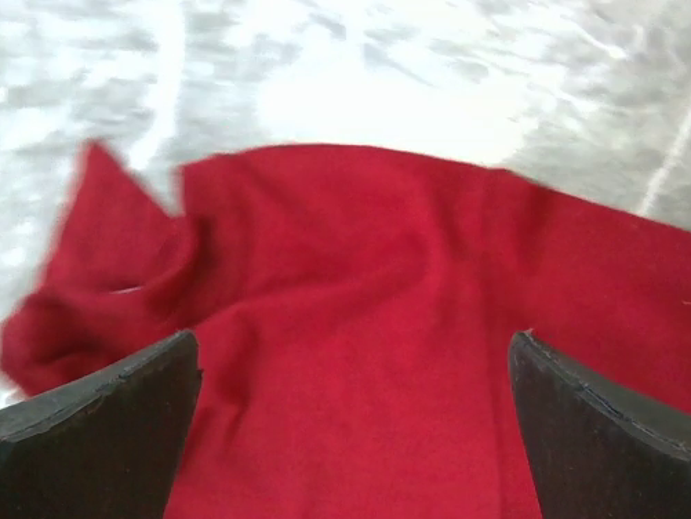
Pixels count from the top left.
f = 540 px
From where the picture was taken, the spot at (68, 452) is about 0.088 m away.
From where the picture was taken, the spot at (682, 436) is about 0.075 m away.
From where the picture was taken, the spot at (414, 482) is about 0.262 m away.
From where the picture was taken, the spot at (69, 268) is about 0.350 m away.
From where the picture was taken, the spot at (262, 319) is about 0.276 m away.
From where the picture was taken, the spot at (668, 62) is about 0.196 m away.
